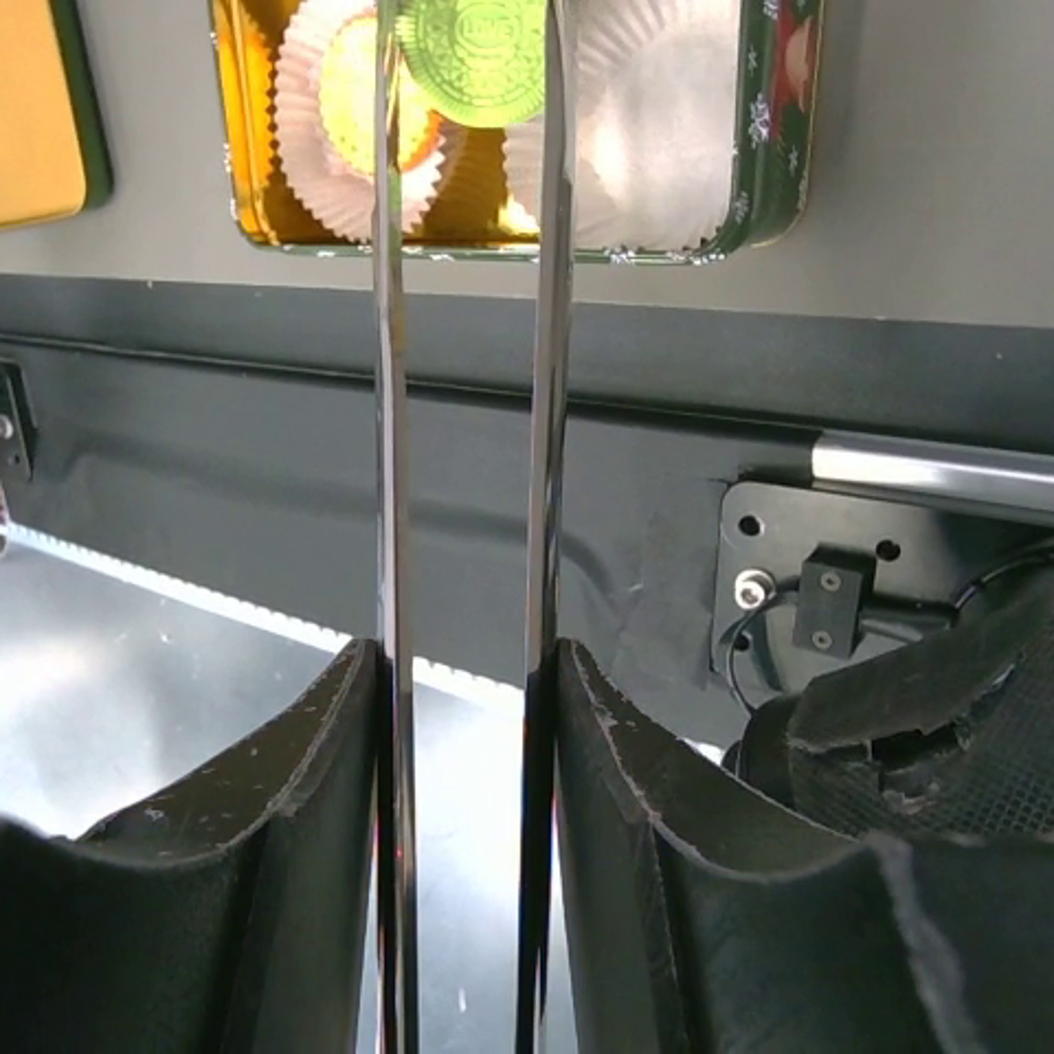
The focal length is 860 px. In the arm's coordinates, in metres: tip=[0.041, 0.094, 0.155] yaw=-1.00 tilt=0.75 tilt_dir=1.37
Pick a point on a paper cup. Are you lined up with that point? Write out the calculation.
Paper cup: pixel (332, 187)
Going straight down, the gripper lands at: (747, 452)
Error right in the image ≈ -0.145 m
Error up in the image ≈ 0.076 m
Image right, in the arm's axes = (cos(yaw), sin(yaw)) = (cos(-1.00), sin(-1.00)) = (0.540, -0.841)
Image up, in the arm's axes = (-sin(yaw), cos(yaw)) = (0.841, 0.540)
Move = error right × image right + error up × image up = -0.145 × (0.540, -0.841) + 0.076 × (0.841, 0.540) = (-0.014, 0.163) m
New position = tip + move = (0.041, 0.094) + (-0.014, 0.163) = (0.027, 0.257) m
Length of the move = √((-0.014)² + 0.163²) = 0.164 m
Lined up (within 0.02 m)? 0.164 ≥ 0.02, so no
